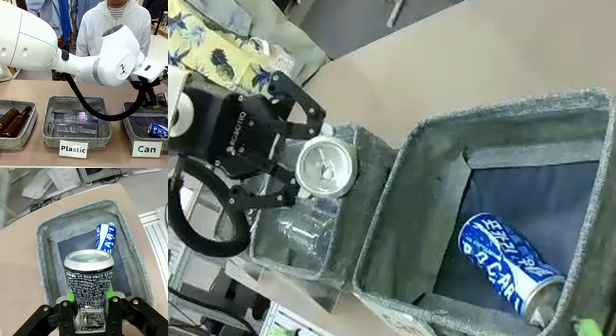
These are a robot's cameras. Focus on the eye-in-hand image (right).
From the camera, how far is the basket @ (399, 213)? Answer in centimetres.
Looks like 58.2 cm.
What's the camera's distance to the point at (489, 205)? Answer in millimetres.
Approximately 550 mm.
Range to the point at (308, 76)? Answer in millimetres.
Its depth is about 1351 mm.
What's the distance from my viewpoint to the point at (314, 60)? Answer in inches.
It's about 52.6 in away.
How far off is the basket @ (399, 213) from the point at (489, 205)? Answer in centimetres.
Somewhere around 10.6 cm.
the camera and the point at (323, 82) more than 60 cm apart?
yes
